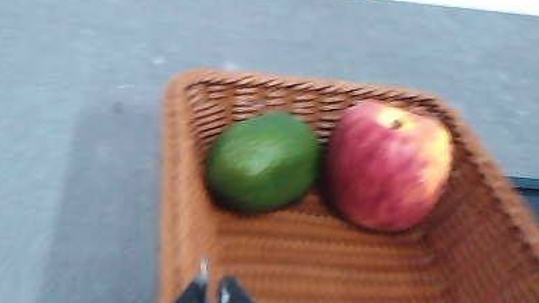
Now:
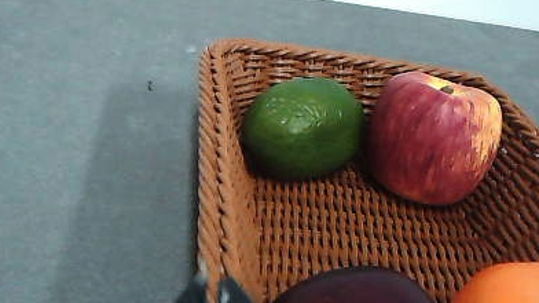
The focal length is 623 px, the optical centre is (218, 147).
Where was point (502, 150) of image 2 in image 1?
[452, 175]
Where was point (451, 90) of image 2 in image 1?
[401, 124]
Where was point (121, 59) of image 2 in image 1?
[90, 79]
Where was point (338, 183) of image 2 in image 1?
[298, 211]
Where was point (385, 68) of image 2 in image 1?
[343, 92]
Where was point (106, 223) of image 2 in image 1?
[77, 269]
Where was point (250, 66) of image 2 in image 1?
[213, 97]
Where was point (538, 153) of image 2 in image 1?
[482, 183]
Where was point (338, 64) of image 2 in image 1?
[298, 90]
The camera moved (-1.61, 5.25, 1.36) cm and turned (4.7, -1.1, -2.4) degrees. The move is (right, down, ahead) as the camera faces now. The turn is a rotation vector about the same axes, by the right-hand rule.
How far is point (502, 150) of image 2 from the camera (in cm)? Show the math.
Match in image 1: (452, 175)
Lens distortion: small
Corrected for the turn = (452, 175) rotated by (-4.7, 1.1, 2.4) degrees = (465, 237)
Shift in y = 237 - 150 = 87 px
Pixels from centre = 237 - 147 = 90 px
Depth = (focal length × move down - pixels from centre × move ahead) / shift = (623 × 5.25 - 90 × 1.36) / 87 = (3270.75 - 122.4) / 87 = 3148.35 / 87 = 36.2 cm
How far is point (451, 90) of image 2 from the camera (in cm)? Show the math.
Match in image 1: (401, 124)
Lens distortion: small
Corrected for the turn = (401, 124) rotated by (-4.7, 1.1, 2.4) degrees = (414, 183)
Shift in y = 183 - 90 = 93 px
Pixels from centre = 183 - 147 = 36 px
Depth = (focal length × move down - pixels from centre × move ahead) / shift = (623 × 5.25 - 36 × 1.36) / 93 = (3270.75 - 48.96) / 93 = 3221.79 / 93 = 34.6 cm
